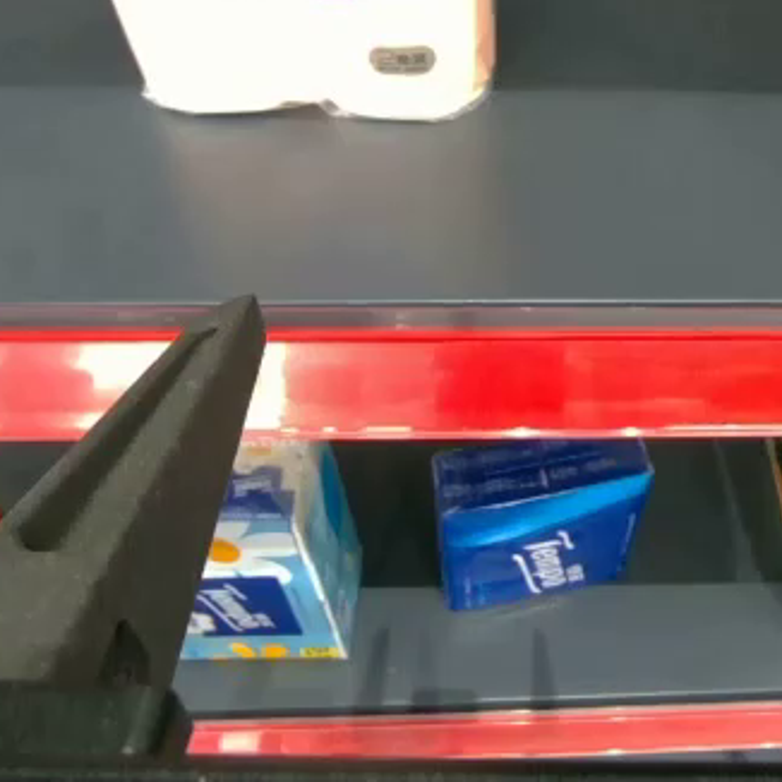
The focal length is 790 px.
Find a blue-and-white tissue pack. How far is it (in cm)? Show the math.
Pixel: (540, 497)
Edges: (441, 530), (639, 512)
Span in the image = √((639 - 441)² + (530 - 512)²) = 199 px
Actual span ≈ 14.2 cm
Distance from the camera = focal length · actual span / span in the image = 790 · 14.2 / 199 = 56.4 cm
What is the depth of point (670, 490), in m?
0.694
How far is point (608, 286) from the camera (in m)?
0.274
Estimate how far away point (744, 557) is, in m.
0.651
